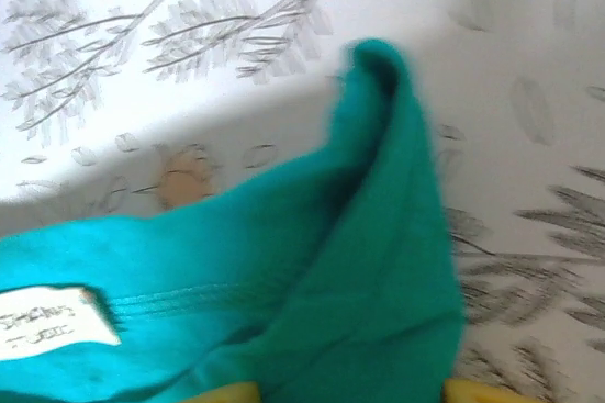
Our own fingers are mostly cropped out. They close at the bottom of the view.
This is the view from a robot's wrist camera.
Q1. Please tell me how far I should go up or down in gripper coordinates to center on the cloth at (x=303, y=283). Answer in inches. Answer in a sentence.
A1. For the arm to point straight at the cloth at (x=303, y=283), its up/down shift in the tool frame is 0.9 inches up.

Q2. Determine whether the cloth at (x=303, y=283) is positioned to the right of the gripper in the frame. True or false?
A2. False.

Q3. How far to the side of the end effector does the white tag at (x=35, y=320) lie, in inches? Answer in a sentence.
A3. With respect to the gripper tips, the lateral displacement of the white tag at (x=35, y=320) is 3.3 inches left.

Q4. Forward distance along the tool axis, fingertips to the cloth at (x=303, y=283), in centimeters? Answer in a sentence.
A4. In the pointing direction, the distance still to close between the jaws and the cloth at (x=303, y=283) is 1.1 centimeters.

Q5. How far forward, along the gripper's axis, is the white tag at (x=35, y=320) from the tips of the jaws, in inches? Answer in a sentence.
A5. The forward distance from the fingertips along the tool axis to the white tag at (x=35, y=320) is 1.0 inches.

